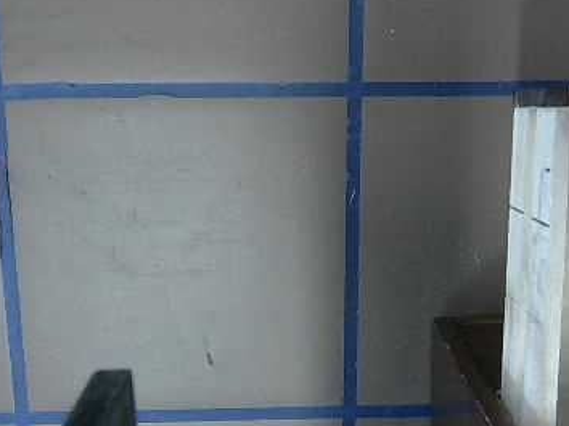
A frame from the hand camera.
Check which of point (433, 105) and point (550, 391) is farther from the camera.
point (433, 105)
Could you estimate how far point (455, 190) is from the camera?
20.4 inches
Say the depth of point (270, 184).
20.3 inches
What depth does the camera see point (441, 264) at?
20.8 inches
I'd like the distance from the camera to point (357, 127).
20.0 inches
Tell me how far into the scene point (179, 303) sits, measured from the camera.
21.0 inches
